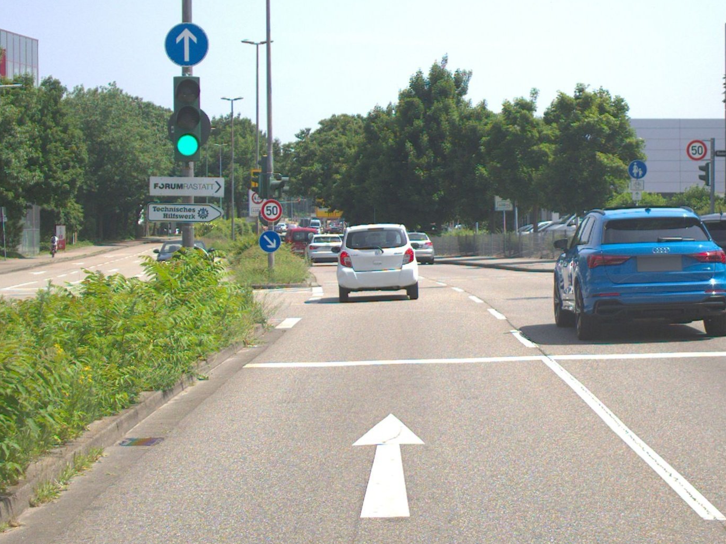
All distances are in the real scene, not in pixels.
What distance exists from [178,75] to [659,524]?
16.4 meters

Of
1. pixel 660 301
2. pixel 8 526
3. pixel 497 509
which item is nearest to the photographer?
pixel 8 526

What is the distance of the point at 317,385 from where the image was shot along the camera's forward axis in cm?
1692

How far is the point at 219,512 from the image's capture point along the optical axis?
9642 millimetres

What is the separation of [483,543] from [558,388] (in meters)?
7.35

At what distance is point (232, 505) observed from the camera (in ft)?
32.2

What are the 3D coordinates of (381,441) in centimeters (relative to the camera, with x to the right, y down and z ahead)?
(13, 116, 1245)

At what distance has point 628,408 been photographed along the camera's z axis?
46.8ft

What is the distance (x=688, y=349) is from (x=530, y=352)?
1748mm

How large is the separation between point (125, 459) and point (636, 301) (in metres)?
10.3

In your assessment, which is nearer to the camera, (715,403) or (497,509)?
(497,509)

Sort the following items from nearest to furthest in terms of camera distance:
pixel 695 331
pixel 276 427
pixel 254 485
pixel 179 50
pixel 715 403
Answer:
pixel 254 485 < pixel 276 427 < pixel 715 403 < pixel 695 331 < pixel 179 50

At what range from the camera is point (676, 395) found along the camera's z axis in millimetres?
15082

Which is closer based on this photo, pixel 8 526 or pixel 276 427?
pixel 8 526

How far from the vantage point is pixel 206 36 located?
24.3m

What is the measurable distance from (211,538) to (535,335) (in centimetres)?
1432

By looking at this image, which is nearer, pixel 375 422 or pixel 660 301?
pixel 375 422

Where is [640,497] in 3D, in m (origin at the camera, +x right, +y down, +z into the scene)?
(1.50, 1.21, 9.73)

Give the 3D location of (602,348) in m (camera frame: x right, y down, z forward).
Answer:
(2.70, 0.86, 20.36)

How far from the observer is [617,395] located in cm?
1522

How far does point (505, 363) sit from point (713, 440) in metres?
6.56

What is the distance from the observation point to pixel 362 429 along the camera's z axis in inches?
524

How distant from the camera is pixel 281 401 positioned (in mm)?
15350
